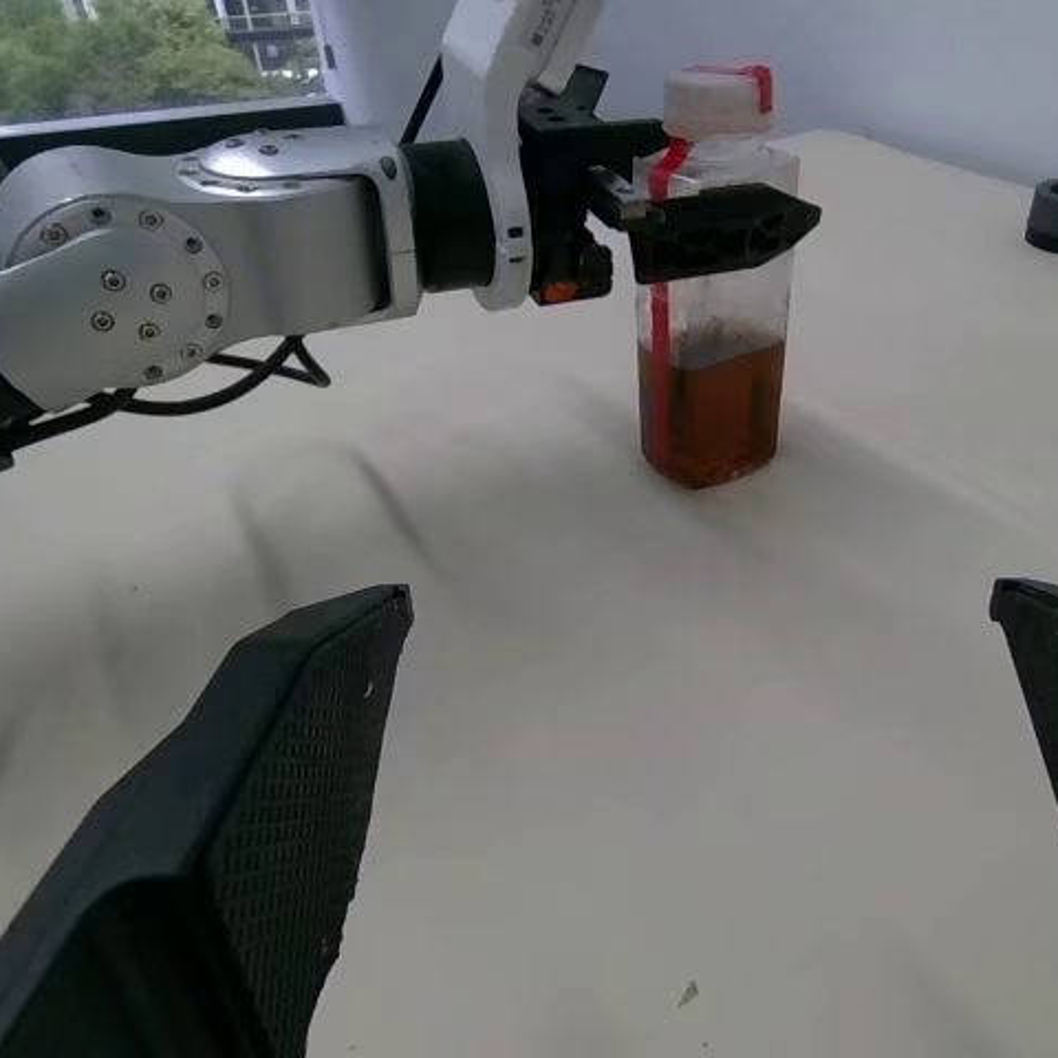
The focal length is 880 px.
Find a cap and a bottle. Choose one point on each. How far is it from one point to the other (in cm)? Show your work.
Cap: pixel (713, 100), depth ≈ 29.3 cm
Bottle: pixel (708, 331), depth ≈ 34.6 cm
Difference across the image ≈ 6.7 cm
Depth difference = 34.6 − 29.3 = 5.3 cm
Distance = √(difference across the image² + depth difference²) = √(6.7² + 5.3²) = 8.5 cm
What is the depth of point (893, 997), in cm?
21.0
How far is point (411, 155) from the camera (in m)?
0.292
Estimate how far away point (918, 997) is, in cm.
20.9
